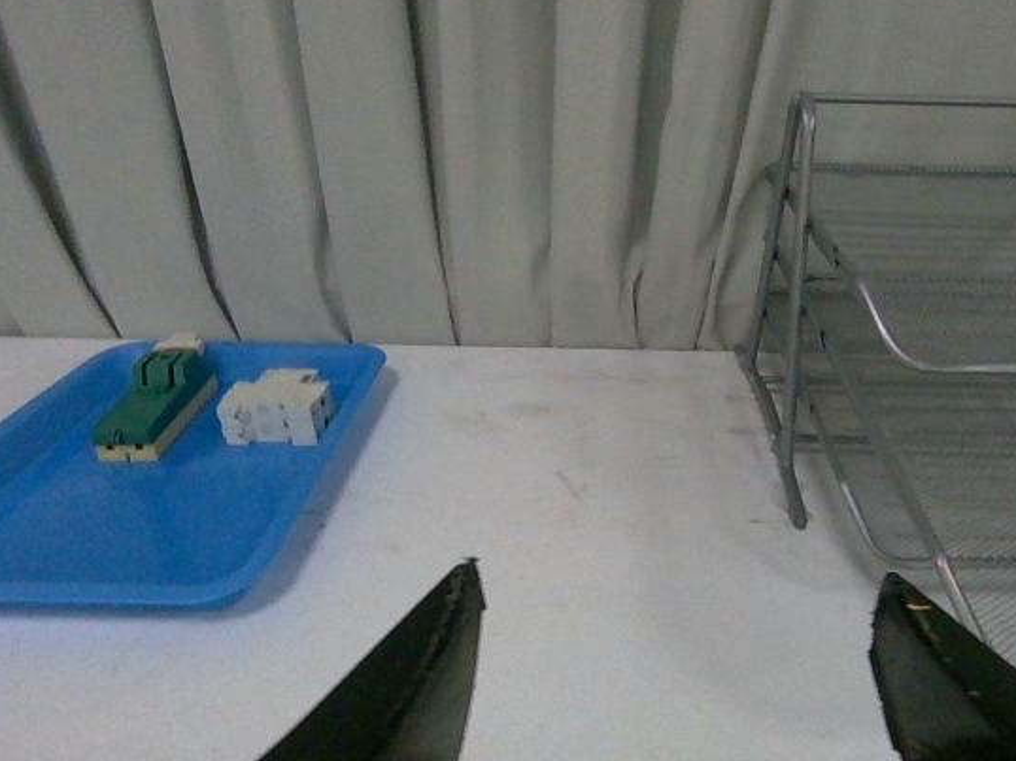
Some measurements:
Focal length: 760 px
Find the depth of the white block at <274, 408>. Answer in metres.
Maybe 0.581 m.
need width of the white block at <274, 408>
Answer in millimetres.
Approximately 86 mm.
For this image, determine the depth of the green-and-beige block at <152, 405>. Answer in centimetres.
Roughly 59.6 cm from the viewpoint.
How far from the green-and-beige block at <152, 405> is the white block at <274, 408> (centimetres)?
Roughly 10.7 cm in a straight line.
